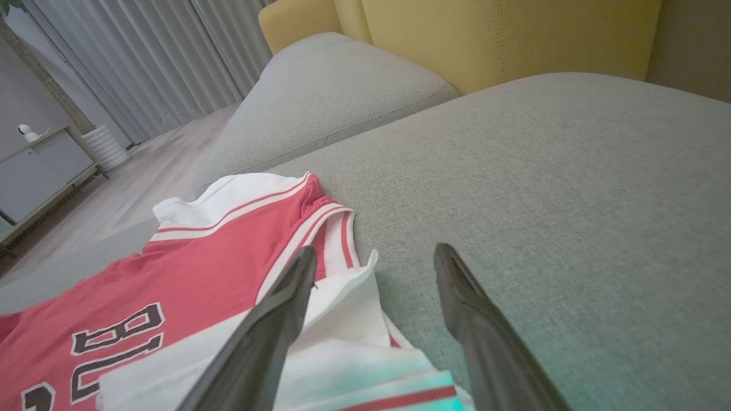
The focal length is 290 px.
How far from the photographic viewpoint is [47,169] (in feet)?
6.666

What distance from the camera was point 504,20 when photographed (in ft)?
1.455

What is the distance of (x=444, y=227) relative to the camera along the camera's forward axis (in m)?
0.181

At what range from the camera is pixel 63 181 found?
2.118m

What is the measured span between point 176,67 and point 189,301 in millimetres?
3829

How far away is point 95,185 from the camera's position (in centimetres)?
251.6

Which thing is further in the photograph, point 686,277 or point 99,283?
point 99,283

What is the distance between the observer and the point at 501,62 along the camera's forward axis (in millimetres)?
478

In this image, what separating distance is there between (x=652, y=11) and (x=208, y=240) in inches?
27.41

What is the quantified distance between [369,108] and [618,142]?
40.3 centimetres

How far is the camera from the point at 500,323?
0.071m

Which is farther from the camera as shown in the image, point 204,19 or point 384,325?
point 204,19

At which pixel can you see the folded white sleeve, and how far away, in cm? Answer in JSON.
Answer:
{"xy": [352, 326], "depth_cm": 13.4}

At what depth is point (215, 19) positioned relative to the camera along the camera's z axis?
9.973 ft

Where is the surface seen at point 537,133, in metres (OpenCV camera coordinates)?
(0.139, -0.059, 0.239)

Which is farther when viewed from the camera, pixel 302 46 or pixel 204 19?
pixel 204 19

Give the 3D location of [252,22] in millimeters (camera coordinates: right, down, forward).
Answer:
(-1132, -1841, 3096)

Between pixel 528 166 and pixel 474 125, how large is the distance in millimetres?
94
